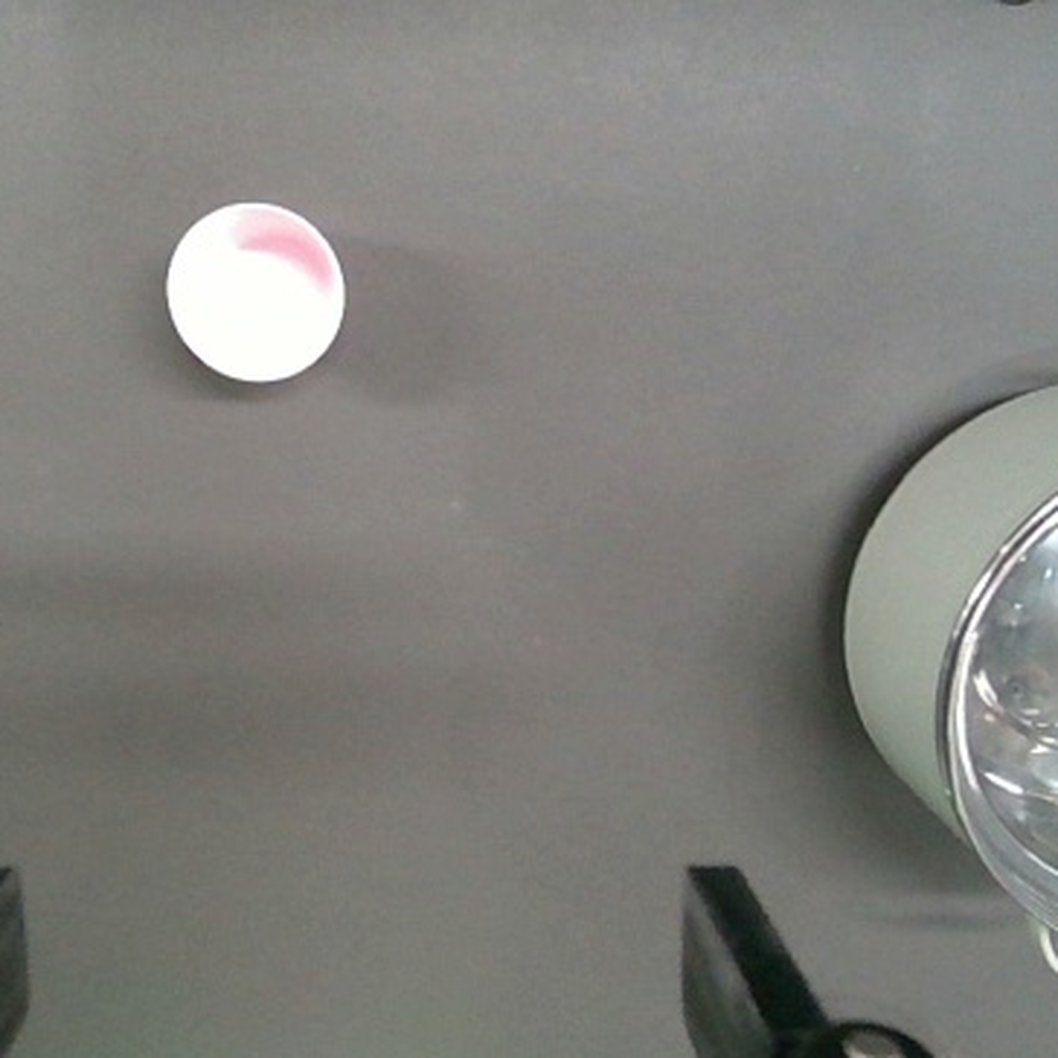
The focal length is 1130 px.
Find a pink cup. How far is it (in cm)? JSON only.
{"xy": [257, 292], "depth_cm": 56.0}
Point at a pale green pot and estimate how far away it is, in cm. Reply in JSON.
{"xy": [908, 597], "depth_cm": 52.1}
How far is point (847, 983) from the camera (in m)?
0.660
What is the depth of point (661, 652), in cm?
61.3
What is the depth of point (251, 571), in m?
0.606
